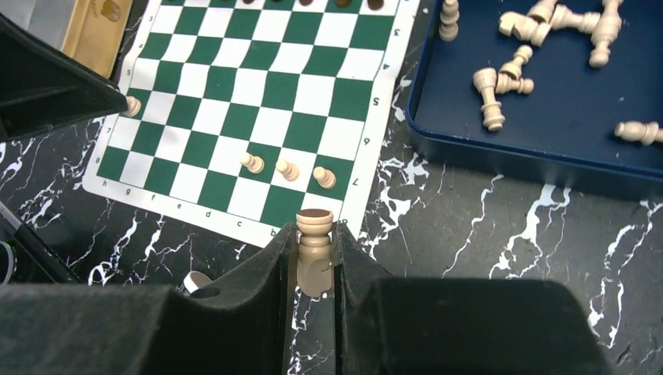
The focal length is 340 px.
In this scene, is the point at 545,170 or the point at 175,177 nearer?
the point at 545,170

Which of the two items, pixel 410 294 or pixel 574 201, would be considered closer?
pixel 410 294

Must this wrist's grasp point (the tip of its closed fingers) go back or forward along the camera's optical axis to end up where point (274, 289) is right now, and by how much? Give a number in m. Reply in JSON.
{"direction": "back", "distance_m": 0.067}

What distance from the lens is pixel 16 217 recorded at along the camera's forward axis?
0.415 metres

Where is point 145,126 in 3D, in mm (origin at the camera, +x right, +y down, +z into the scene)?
(-210, -72, 380)

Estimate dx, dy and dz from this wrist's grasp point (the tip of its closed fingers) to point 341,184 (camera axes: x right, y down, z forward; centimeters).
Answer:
(1.6, -2.3, 15.0)

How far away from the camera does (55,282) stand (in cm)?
37.2

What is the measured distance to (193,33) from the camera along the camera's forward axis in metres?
0.388

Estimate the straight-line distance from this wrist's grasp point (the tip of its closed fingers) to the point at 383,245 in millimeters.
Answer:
142

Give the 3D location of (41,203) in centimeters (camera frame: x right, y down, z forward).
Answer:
(-35.3, 1.5, 40.8)

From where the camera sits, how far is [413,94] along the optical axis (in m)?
0.246

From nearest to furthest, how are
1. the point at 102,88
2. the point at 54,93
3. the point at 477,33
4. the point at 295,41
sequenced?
1. the point at 54,93
2. the point at 102,88
3. the point at 477,33
4. the point at 295,41

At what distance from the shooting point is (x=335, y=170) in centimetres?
30.3

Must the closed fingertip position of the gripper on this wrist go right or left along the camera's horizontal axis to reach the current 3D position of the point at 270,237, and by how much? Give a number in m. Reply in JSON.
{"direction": "left", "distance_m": 0.049}

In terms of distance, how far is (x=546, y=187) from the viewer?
0.253 metres

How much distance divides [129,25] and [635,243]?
0.560 metres

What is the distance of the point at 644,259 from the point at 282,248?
0.258 meters

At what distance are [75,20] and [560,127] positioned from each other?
1.618 ft

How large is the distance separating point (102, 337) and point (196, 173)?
1.113ft

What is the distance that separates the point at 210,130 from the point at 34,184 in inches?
10.23

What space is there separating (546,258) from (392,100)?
0.175 meters

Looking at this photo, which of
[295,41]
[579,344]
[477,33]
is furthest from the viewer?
[295,41]

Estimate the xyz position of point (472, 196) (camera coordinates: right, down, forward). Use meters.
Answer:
(0.111, 0.004, 0.267)

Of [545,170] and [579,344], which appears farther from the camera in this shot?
[545,170]

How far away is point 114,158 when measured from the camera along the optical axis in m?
0.385

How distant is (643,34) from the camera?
25.3 cm

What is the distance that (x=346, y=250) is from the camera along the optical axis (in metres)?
0.107
